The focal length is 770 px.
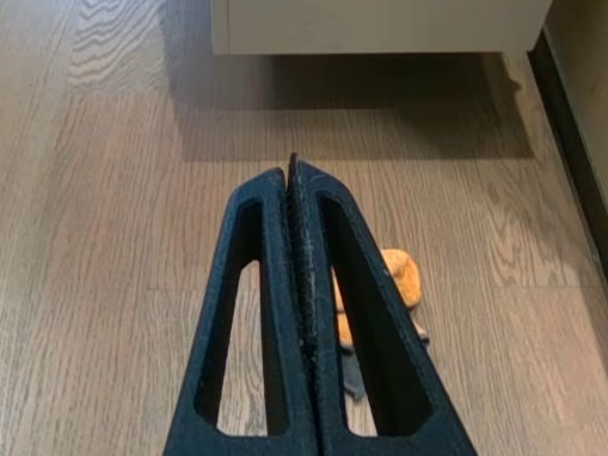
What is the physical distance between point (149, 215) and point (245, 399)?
25.9 centimetres

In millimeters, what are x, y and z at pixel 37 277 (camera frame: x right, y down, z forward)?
(-302, 54, 834)

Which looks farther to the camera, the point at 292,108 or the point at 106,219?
the point at 292,108

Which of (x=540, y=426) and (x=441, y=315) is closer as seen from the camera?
(x=540, y=426)

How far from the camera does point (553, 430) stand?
78.2 cm

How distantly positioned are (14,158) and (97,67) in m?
0.19

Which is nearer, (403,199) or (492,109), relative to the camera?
(403,199)

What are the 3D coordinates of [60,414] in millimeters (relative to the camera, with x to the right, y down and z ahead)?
(-246, 186, 744)

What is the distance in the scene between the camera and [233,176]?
3.121ft

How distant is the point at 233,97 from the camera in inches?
40.37

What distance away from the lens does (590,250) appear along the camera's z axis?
36.29 inches

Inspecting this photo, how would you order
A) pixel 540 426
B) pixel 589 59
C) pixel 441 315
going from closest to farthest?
pixel 540 426 → pixel 441 315 → pixel 589 59

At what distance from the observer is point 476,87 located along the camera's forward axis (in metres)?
1.08

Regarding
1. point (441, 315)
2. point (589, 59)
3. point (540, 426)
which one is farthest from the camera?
point (589, 59)

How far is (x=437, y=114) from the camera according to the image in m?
1.04

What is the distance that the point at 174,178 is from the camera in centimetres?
93.3

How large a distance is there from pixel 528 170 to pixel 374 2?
295 millimetres

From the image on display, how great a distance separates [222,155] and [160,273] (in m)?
0.19

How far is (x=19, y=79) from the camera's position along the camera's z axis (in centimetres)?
101.7

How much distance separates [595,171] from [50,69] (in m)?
0.71

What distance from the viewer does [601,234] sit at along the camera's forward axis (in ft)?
2.95

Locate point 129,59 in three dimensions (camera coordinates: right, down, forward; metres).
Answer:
(-0.249, -0.240, 1.056)

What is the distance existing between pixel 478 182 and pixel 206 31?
0.45 metres
